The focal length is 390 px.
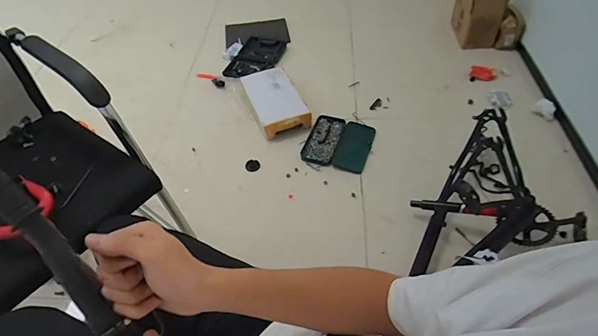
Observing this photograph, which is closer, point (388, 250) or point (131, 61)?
point (388, 250)

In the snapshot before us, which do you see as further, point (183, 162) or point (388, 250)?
point (183, 162)

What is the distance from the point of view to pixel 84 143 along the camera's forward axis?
934 mm

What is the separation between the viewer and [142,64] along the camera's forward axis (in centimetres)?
195.0

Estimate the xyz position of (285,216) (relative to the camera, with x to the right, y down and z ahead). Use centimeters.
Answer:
(-4.5, 16.2, 130.1)

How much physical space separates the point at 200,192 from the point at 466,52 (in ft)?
4.591

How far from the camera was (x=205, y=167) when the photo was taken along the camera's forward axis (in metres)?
1.429

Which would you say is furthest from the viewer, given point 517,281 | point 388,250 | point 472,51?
point 472,51

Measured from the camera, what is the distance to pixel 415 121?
1689 millimetres

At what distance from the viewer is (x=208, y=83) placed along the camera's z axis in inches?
70.80

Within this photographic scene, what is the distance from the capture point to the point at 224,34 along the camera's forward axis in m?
2.078

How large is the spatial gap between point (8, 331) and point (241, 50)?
5.283ft

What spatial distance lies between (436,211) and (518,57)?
1049mm

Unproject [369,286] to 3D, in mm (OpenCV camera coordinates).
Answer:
(79, 133, 436)

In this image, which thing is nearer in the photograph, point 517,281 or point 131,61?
point 517,281

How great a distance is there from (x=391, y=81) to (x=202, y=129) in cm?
85.4

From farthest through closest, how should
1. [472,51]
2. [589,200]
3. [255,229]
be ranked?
[472,51] > [589,200] > [255,229]

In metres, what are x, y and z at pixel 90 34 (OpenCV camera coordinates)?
(-1.260, -0.808, 2.352)

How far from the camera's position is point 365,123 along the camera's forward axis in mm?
1576

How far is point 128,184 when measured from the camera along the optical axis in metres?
0.859

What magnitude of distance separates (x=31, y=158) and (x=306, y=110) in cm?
97.2

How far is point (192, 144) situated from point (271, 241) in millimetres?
531

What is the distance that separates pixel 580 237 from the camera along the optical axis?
1.180 m
